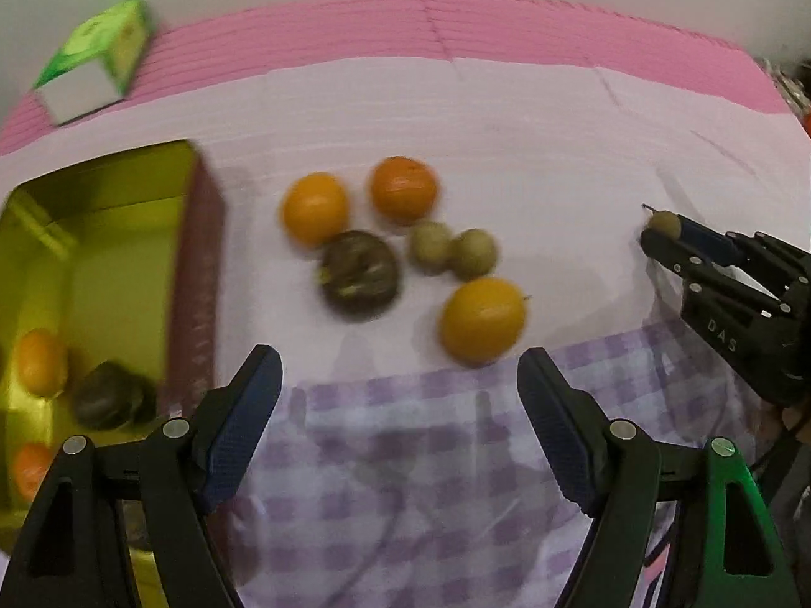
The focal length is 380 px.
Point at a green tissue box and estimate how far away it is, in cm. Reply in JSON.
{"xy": [90, 73], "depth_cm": 23.4}
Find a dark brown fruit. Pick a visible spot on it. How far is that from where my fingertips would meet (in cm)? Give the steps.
Where the fingertips would meet: at (396, 347), depth ≈ 13.1 cm
Dark brown fruit: at (359, 269), depth ≈ 17.3 cm
Ahead = object depth − fingertip depth = 17.3 − 13.1 = 4.2 cm
Right of the fingertips ≈ -1.7 cm
Down from the fingertips ≈ -2.5 cm
Distance = √(ahead² + right² + down²) = √(4.2² + (-1.7)² + (-2.5)²) = 5.2 cm
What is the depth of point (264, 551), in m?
0.125
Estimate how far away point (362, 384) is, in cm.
16.8
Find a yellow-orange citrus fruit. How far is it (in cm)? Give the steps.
Location: (315, 205)
Edges: (285, 227), (345, 190)
Span in the image = √((345 − 285)² + (227 − 190)²) = 70 px
Real span ≈ 3.5 cm
Depth = focal length × real span / span in the image = 380 × 3.5 / 70 = 19.0 cm
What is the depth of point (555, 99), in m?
0.280
